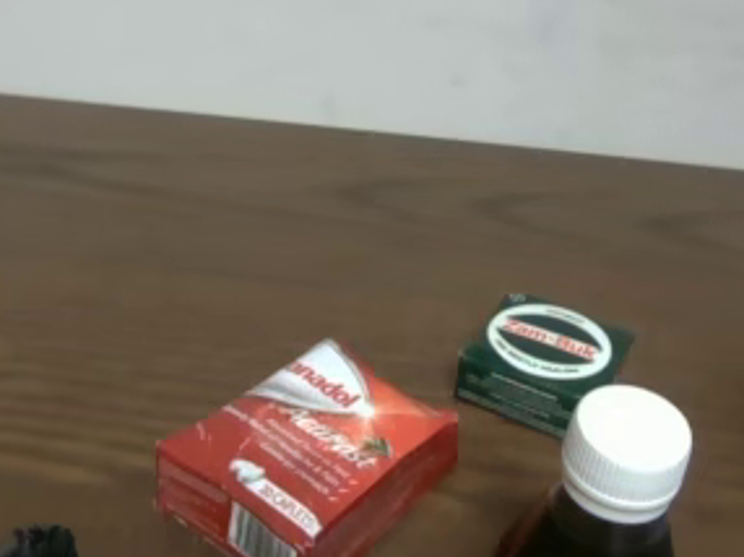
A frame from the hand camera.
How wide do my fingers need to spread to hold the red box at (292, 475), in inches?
About 3 inches.
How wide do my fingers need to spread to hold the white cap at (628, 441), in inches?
About 1 inch.
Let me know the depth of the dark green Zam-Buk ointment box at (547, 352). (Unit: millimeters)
The dark green Zam-Buk ointment box at (547, 352) sits about 372 millimeters away.
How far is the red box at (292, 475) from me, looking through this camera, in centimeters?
Estimated at 28 centimeters.
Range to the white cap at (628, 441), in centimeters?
The depth is 20 centimeters.
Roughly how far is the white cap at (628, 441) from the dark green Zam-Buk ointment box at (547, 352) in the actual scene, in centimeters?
17 centimeters
